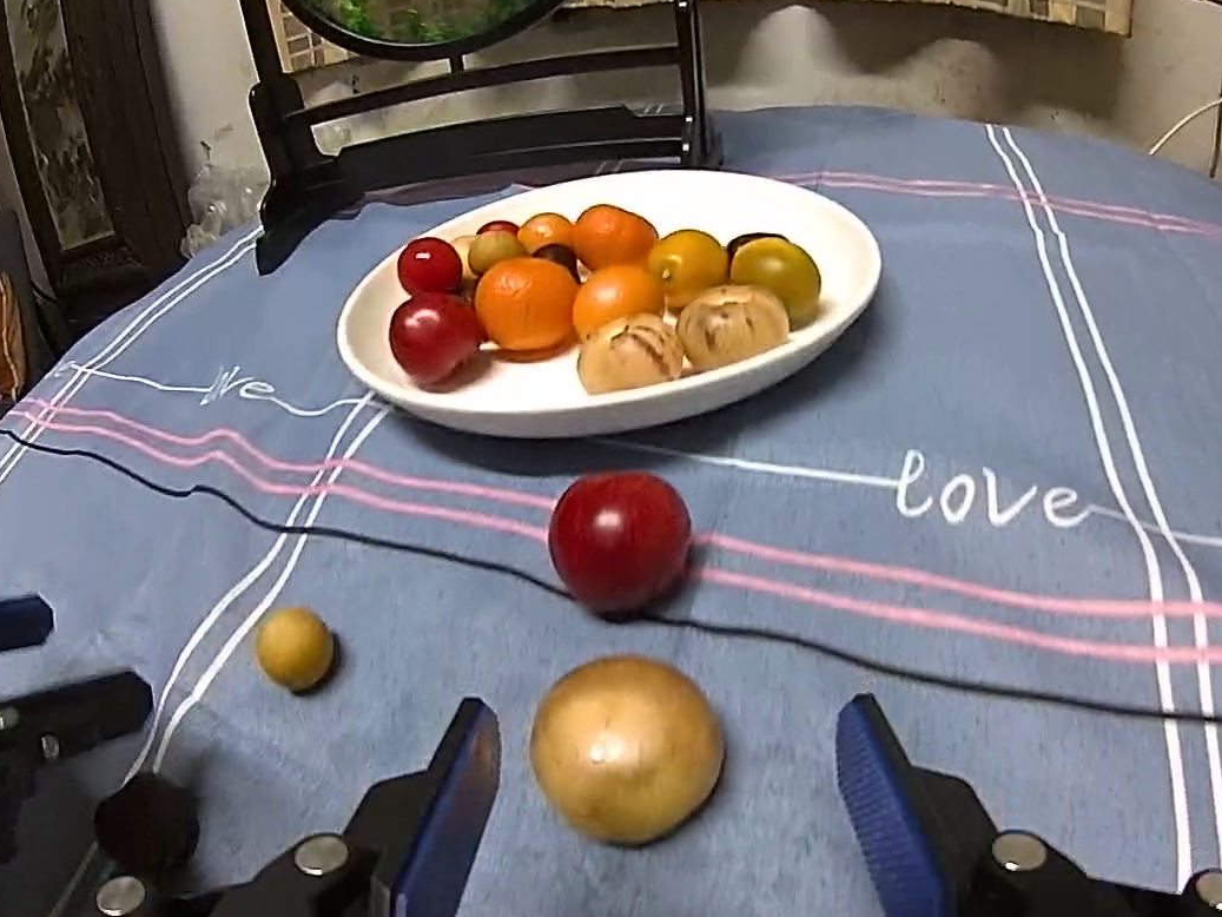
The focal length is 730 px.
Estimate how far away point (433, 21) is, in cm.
40.5
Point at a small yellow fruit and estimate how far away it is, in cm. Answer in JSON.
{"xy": [291, 640], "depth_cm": 19.6}
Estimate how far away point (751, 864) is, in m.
0.157
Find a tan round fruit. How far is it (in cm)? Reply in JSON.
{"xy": [625, 736], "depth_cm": 15.5}
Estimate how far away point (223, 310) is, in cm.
43.1
